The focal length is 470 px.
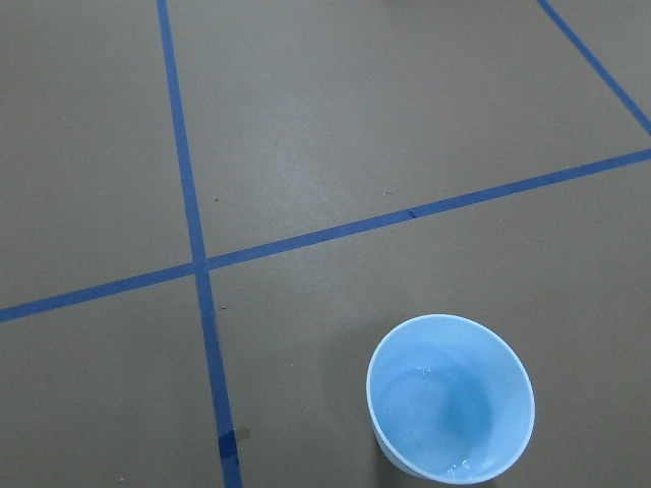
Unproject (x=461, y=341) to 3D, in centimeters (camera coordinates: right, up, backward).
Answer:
(7.2, -5.3, -25.1)

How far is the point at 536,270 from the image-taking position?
13.51 inches

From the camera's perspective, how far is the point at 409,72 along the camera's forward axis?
1.495 ft

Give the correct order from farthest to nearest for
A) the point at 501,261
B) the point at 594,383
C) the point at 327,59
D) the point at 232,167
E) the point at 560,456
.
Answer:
the point at 327,59, the point at 232,167, the point at 501,261, the point at 594,383, the point at 560,456

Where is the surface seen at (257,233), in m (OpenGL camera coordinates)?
(-0.052, 0.007, -0.362)

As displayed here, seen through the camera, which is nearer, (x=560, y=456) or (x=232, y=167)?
(x=560, y=456)

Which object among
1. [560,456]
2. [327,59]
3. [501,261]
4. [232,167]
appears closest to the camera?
[560,456]

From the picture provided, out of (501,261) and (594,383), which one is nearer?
(594,383)

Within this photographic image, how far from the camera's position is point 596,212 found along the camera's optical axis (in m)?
0.369

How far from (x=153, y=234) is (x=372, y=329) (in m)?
0.183

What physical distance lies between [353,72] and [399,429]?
329 mm

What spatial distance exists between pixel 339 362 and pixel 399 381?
0.042 meters

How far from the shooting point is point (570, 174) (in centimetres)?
38.9

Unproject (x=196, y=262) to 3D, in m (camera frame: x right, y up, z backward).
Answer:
(-0.096, -0.015, -0.349)

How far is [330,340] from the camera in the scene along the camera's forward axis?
317 millimetres

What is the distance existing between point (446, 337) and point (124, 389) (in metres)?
0.204

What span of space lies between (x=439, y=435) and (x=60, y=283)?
281 mm

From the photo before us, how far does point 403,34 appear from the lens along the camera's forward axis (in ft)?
1.594

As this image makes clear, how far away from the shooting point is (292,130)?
0.418 meters

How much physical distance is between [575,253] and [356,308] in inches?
6.72

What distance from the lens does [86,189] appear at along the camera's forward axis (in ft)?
1.268

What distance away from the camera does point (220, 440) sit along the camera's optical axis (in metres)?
0.284

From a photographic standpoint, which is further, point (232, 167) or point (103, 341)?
point (232, 167)
